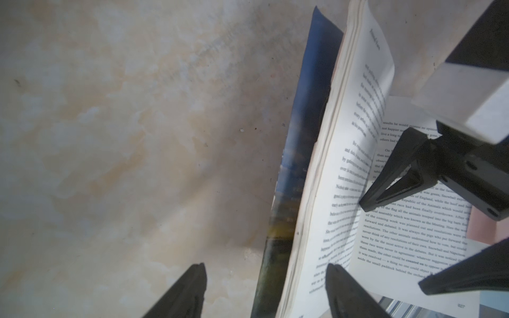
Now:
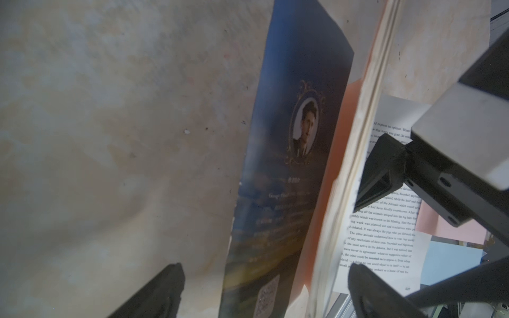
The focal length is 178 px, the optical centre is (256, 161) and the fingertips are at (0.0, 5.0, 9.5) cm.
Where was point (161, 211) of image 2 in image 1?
[220, 188]
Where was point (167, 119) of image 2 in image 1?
[229, 121]
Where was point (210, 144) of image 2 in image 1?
[257, 140]
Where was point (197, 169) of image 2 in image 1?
[247, 158]
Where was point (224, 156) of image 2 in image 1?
[267, 150]
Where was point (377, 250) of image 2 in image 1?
[416, 253]
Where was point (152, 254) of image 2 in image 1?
[211, 220]
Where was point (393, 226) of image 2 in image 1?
[435, 229]
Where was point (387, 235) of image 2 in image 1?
[428, 238]
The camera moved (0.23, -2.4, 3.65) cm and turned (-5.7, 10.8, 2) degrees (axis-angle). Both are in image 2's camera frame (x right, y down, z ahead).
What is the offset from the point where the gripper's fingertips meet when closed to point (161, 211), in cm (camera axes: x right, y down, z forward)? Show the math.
In image 1: (220, 188)
Lens distortion: small
With the camera's turn undone = (220, 188) rotated by (5.7, -10.8, -2) degrees = (185, 173)
Disparity in y = 173 - 211 = -38 px
Pixels from centre = 173 - 161 = 12 px
Depth = (focal length × move down - pixels from centre × move ahead) / disparity = (178 × (-2.4) - 12 × 3.65) / (-38) = (-427.2 - 43.8) / (-38) = -471 / (-38) = 12.4 cm
Right of the camera ≈ -6.6 cm
Down from the camera ≈ 3.3 cm
Offset = (right, down, depth) - fingertips = (-6.6, 3.3, 12.4) - (0.0, 5.0, 9.5) = (-6.6, -1.7, 2.9) cm
Between the fingers? no
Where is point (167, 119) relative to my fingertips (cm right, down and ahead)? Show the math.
In image 1: (229, 121)
Lens distortion: small
With the camera's turn undone = (229, 121) rotated by (5.7, -10.8, -2) degrees = (190, 101)
Disparity in x = 190 - 167 = 23 px
Pixels from centre = 190 - 256 = -66 px
Depth = (focal length × move right - pixels from centre × move ahead) / disparity = (178 × 0.23 - (-66) × 3.65) / 23 = (40.94 - (-240.9)) / 23 = 281.84 / 23 = 12.3 cm
Right of the camera ≈ -6.2 cm
Down from the camera ≈ -2.7 cm
Offset = (right, down, depth) - fingertips = (-6.2, -2.7, 12.3) - (0.0, 5.0, 9.5) = (-6.2, -7.7, 2.8) cm
Between the fingers? no
